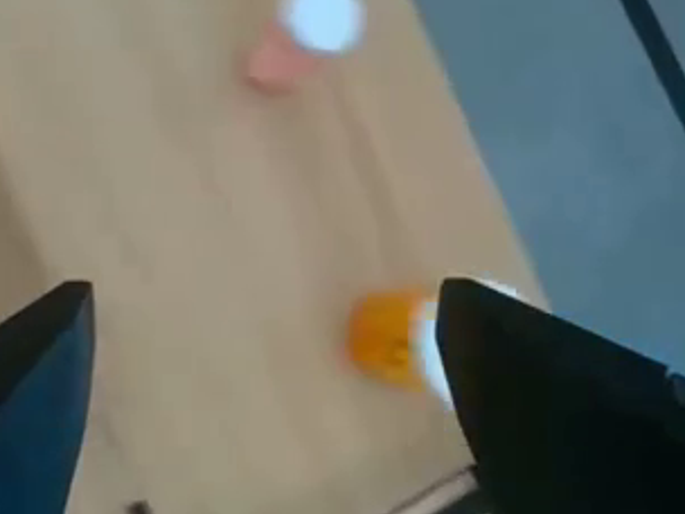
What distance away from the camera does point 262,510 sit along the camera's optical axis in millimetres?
290

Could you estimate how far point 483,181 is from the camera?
0.341 metres

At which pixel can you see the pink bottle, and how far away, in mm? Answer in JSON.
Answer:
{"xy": [305, 30], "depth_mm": 244}

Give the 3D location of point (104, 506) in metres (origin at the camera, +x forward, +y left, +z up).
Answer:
(0.266, 0.088, -0.093)

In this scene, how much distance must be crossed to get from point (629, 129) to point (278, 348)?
1494 millimetres

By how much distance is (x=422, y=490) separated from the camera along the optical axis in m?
0.320

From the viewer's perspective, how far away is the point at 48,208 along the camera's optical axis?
0.852 feet

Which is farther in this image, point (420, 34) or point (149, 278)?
point (420, 34)

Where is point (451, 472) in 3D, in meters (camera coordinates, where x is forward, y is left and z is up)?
(0.326, -0.043, -0.089)

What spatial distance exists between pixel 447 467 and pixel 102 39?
0.743 ft

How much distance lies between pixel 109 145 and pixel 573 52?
1.472 metres

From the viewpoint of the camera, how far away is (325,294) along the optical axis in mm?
306

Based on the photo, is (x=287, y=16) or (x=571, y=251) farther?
(x=571, y=251)

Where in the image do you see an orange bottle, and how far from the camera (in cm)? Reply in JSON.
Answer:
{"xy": [393, 334], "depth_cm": 27.4}

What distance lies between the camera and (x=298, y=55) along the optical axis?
252 mm

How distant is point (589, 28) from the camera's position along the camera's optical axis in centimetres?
160.5

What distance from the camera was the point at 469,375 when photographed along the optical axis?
102mm

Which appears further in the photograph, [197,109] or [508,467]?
[197,109]

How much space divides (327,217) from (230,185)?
44 mm
